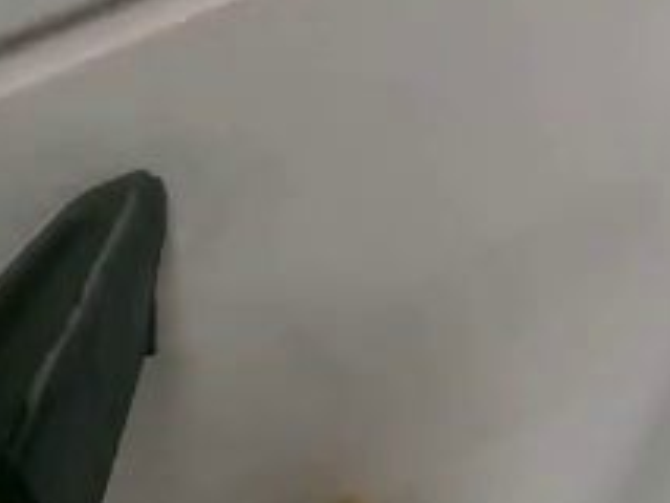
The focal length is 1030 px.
Prompt: Tell me the distance between the camera and the point at (630,359). Measure in cm. Just the number.
Response: 22.9

Prompt: what is distance of the point at (14,133) to the camera
Measure in cm. Just the number.
Response: 14.0

Prompt: Does the point at (303,240) appear deeper in the image than the point at (228,454)?
Response: no

Prompt: How far into the scene is the point at (363,271), counting from the camera in cm? Just the number.
Response: 17.9

Prompt: i need the depth for the point at (83,152)
Measure in cm. Just the number.
Response: 14.5

Prompt: Along the viewing direction, how far away is the point at (489,64) in cm? Just the number.
Response: 16.1

Prompt: How far is the point at (14,133) to the point at (630,359) in cm? Just the number.
Response: 14.6

